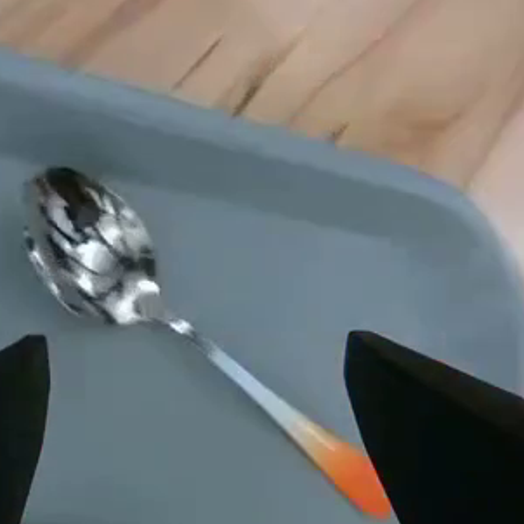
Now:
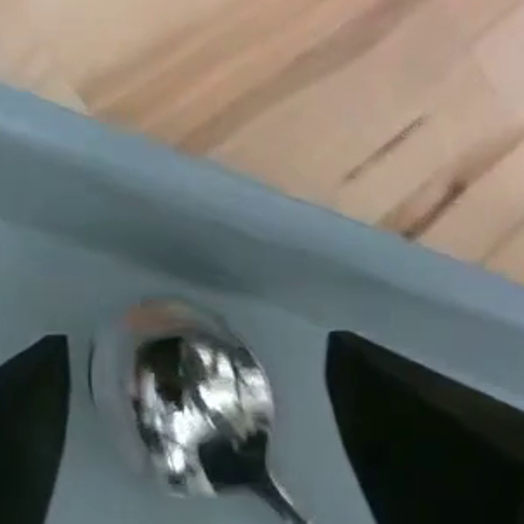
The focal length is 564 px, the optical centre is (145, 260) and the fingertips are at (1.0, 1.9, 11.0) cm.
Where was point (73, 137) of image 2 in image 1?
out of view
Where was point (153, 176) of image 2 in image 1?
[43, 81]
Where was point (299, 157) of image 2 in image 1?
[137, 74]
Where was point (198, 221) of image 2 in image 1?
[81, 114]
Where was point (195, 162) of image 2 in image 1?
[70, 68]
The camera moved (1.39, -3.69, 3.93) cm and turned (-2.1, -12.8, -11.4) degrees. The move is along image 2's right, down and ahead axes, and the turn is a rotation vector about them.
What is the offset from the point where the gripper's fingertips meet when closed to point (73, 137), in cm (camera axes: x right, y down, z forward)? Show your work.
Match in image 1: out of view, so can't triangulate
Depth by eye ≈ 10.1 cm
Right of the camera = (x - centre x) × depth / focal length = (73 - 145) × 10.1 / 564 = -1.3 cm
Down from the camera = (y - centre y) × depth / focal length = (137 - 260) × 10.1 / 564 = -2.2 cm
From the fingertips = (right, down, depth) - fingertips = (-1.3, -2.2, 10.1) - (1.0, 1.9, 11.0) = (-2.3, -4.1, -0.9) cm
Between the fingers? no
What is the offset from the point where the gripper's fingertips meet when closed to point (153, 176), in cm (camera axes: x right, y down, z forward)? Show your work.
Match in image 1: (43, 81)
Lens distortion: small
Corrected for the turn = (43, 81) rotated by (2.1, 12.8, 11.4) degrees = (208, 55)
Shift in y = 55 - 176 = -121 px
Pixels from centre = 55 - 260 = -205 px
Depth = (focal length × move down - pixels from centre × move ahead) / shift = (564 × (-3.69) - (-205) × 3.93) / (-121) = (-2081.16 - (-805.65)) / (-121) = -1275.51 / (-121) = 10.5 cm
Right of the camera = (x - centre x) × depth / focal length = (153 - 145) × 10.5 / 564 = 0.1 cm
Down from the camera = (y - centre y) × depth / focal length = (176 - 260) × 10.5 / 564 = -1.6 cm
From the fingertips = (right, down, depth) - fingertips = (0.1, -1.6, 10.5) - (1.0, 1.9, 11.0) = (-0.9, -3.5, -0.5) cm
Between the fingers? no
